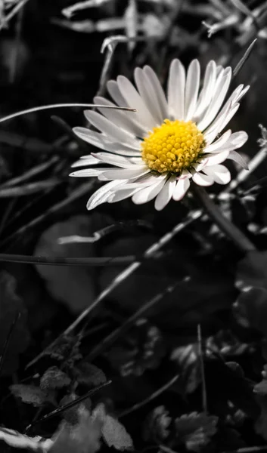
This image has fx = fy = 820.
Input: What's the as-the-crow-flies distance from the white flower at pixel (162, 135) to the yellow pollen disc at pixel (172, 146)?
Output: 0.004 m
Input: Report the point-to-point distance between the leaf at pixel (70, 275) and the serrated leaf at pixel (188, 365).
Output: 0.021 m
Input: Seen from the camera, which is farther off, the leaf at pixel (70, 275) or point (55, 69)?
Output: Point (55, 69)
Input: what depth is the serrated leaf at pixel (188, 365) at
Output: 0.105 m
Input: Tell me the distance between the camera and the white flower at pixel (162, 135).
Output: 0.108 m
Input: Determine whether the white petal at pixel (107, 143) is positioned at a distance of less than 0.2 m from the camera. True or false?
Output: True
